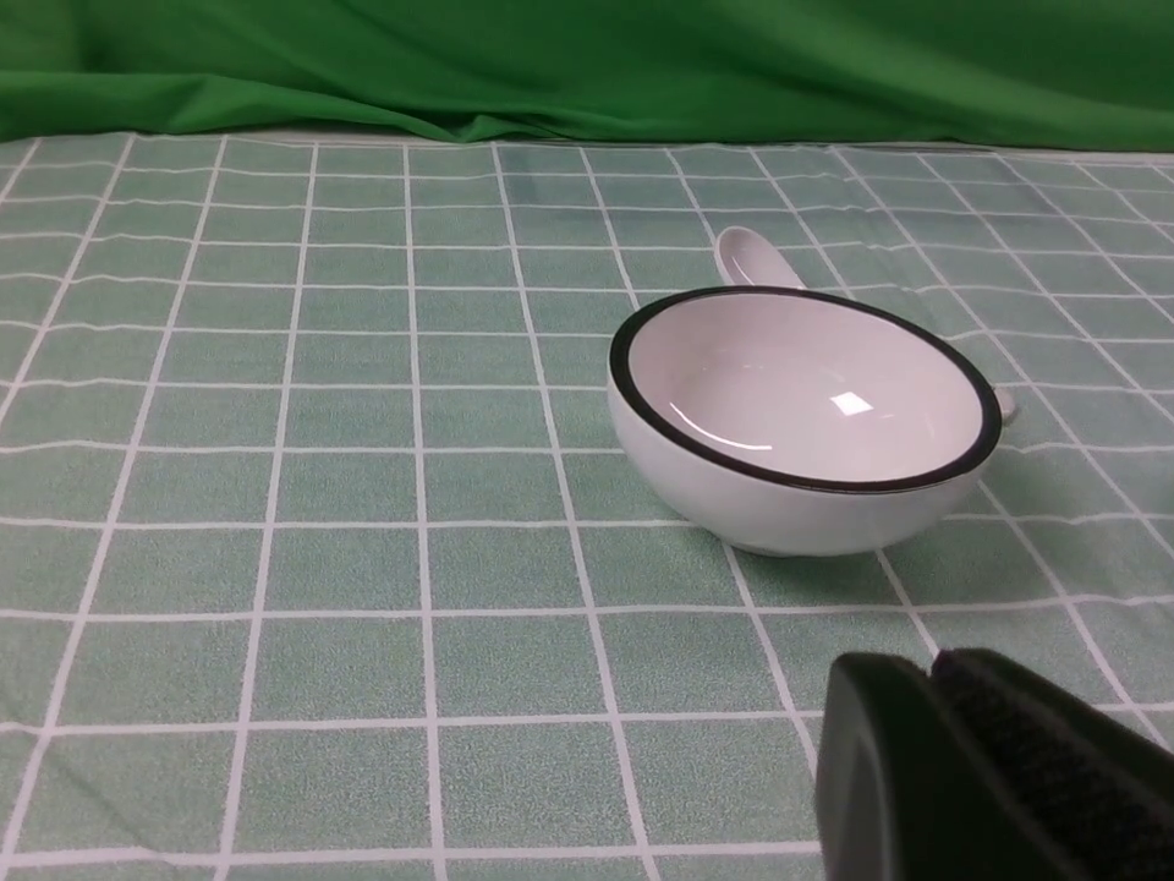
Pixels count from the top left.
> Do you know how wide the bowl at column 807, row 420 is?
Approximately 11.3 cm
